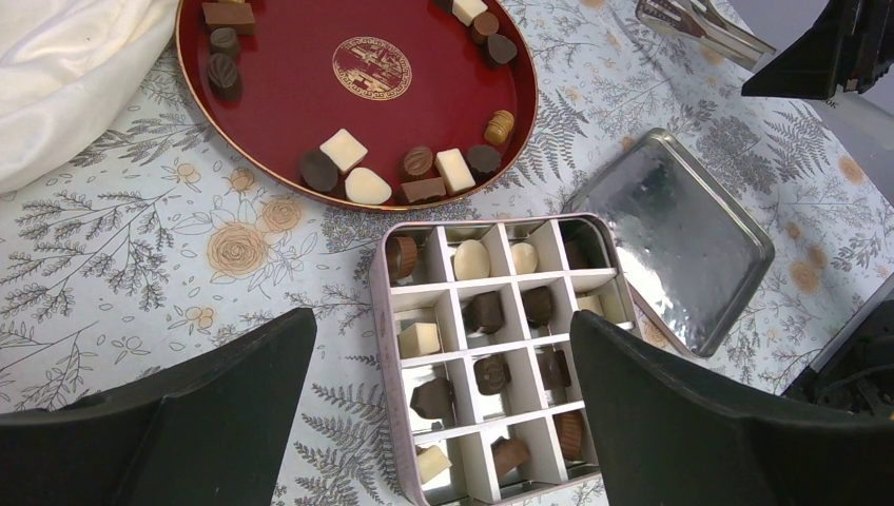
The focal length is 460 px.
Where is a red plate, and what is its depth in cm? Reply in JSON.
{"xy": [420, 95], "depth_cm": 40.5}
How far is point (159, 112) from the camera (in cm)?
33.3
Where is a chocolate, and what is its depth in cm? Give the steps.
Location: (432, 394)
Edges: (432, 380), (432, 419)
Apparent size = 419 - 380 = 39 px
Physical size ≈ 2.5 cm
Depth = focal length × physical size / apparent size = 460 × 2.5 / 39 = 29.5 cm
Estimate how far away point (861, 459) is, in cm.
4.7
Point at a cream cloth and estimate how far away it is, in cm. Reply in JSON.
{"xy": [82, 46], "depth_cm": 29.5}
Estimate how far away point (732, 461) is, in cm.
6.5
